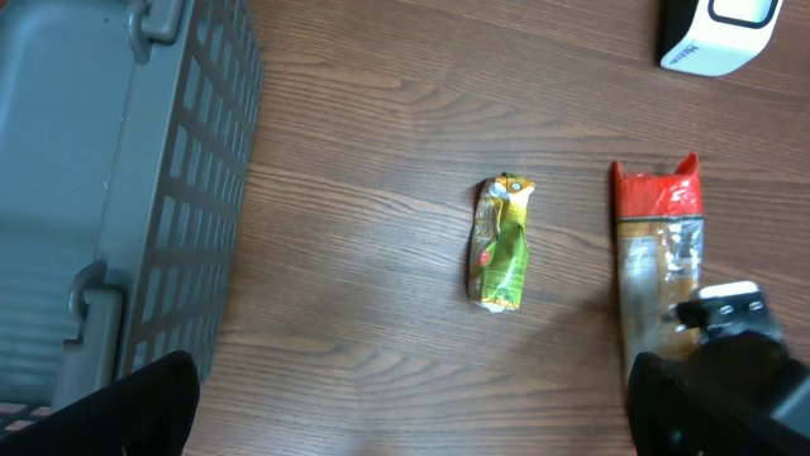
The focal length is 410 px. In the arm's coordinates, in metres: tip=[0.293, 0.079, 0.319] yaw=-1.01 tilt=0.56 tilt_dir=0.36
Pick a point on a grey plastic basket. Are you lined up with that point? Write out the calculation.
Grey plastic basket: pixel (94, 147)
Spot straight below the gripper: (365, 292)
Offset right in the image: about -0.268 m
Offset up in the image: about 0.139 m
Image right, in the arm's axes = (cos(yaw), sin(yaw)) = (cos(-1.01), sin(-1.01)) = (0.532, -0.847)
Image up, in the arm's axes = (-sin(yaw), cos(yaw)) = (0.847, 0.532)
Move = offset right * image right + offset up * image up = -0.268 * (0.532, -0.847) + 0.139 * (0.847, 0.532) = (-0.025, 0.301) m
New position = tip + move = (0.293, 0.079) + (-0.025, 0.301) = (0.268, 0.380) m
Length of the move = sqrt((-0.025)^2 + 0.301^2) = 0.302 m
Lined up (within 0.02 m)? 0.302 >= 0.02, so no
